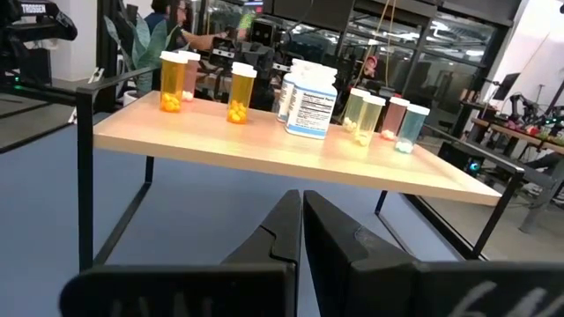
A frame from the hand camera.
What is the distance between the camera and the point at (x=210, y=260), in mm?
approx. 315 millimeters
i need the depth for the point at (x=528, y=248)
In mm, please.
approx. 2263 millimeters
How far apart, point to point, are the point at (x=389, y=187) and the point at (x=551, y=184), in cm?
approx. 359.3 centimeters
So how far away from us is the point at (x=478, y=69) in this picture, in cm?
approx. 378.7 centimeters
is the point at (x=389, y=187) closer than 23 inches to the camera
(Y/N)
Y
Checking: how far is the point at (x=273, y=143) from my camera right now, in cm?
approx. 27.8 centimeters
